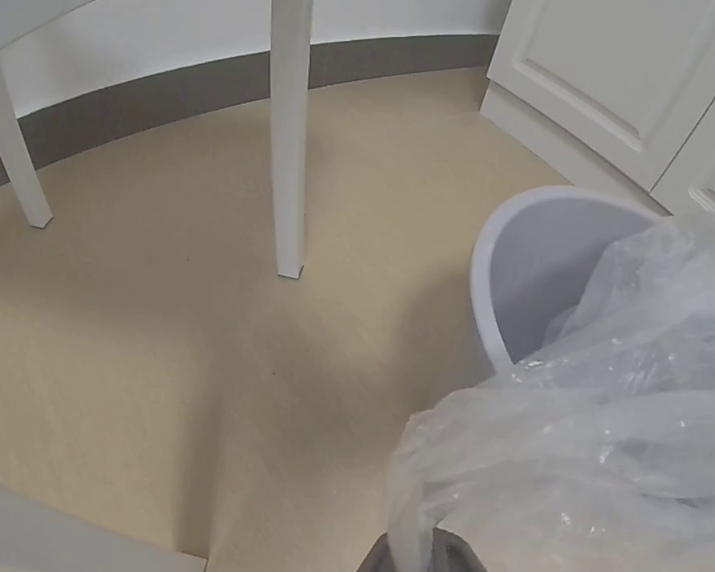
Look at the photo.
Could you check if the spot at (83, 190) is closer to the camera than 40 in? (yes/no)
Yes
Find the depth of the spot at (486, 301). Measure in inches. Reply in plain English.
7.4 in or so.
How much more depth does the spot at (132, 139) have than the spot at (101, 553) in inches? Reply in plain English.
I'd say 19.6 in.
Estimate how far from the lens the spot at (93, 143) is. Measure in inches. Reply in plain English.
Around 24.3 in.
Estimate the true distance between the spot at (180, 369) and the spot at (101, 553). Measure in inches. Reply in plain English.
My estimate is 10.5 in.
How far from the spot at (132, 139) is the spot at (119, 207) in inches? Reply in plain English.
They're about 6.9 in apart.
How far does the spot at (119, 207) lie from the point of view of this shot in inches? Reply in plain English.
It's roughly 21.4 in from the lens.
